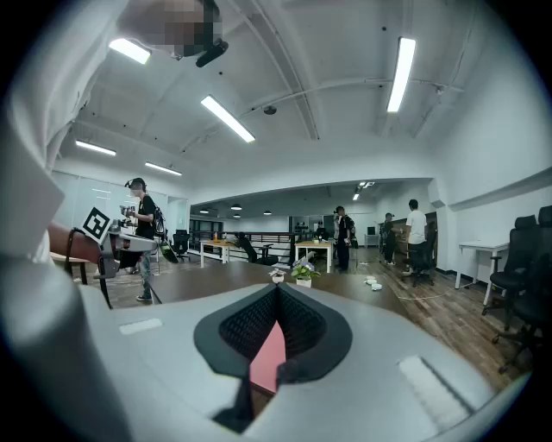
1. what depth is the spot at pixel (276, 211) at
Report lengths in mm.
Depth: 5755 millimetres.
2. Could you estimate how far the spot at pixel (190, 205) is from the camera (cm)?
The spot at pixel (190, 205) sits about 486.2 centimetres away.
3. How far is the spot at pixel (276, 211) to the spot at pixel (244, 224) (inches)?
61.4 inches
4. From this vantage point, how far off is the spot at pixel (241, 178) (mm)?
3804 millimetres from the camera.
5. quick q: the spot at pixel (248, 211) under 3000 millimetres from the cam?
No.
